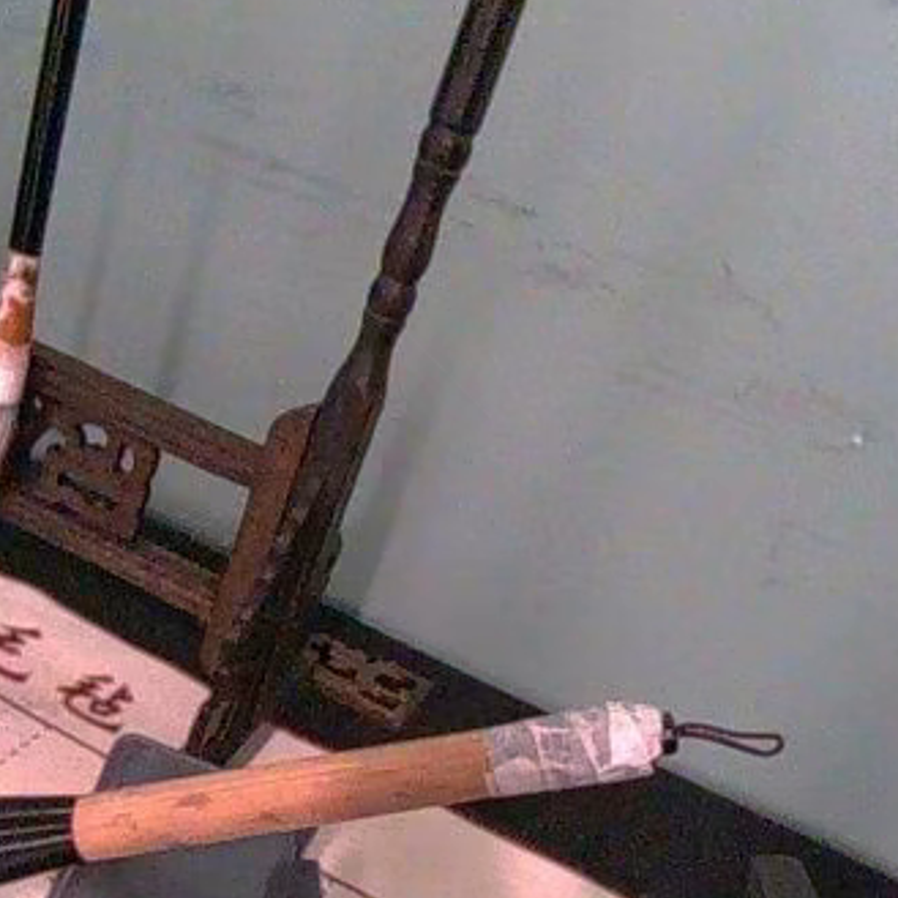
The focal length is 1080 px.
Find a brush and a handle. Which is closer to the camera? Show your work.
Brush: at (6, 358), depth ≈ 30.3 cm
Handle: at (607, 743), depth ≈ 20.0 cm
Depths: 20.0 < 30.3
Closer to the camera: handle
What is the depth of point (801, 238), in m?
0.37
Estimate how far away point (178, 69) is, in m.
0.41
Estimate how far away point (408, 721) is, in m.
0.41
